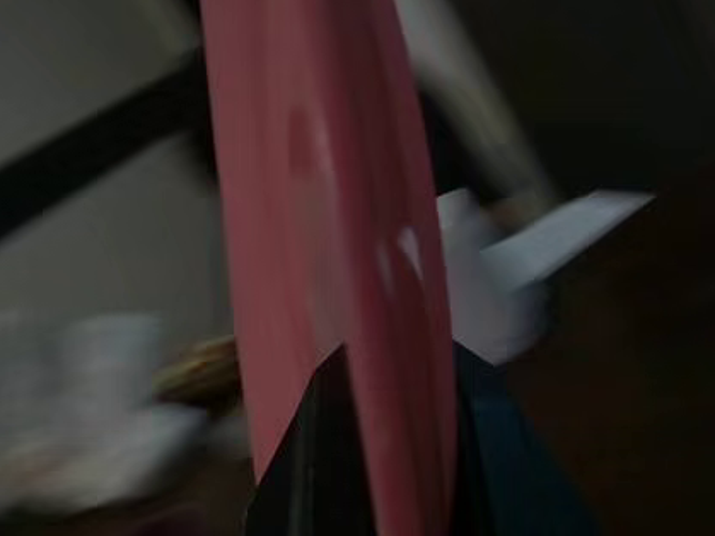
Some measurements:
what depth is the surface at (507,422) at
Depth: 7.3 cm.

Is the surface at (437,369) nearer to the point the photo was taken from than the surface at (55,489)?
Yes.

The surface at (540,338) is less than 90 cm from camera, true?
Yes.

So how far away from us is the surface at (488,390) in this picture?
The camera is 7.7 cm from the surface at (488,390).

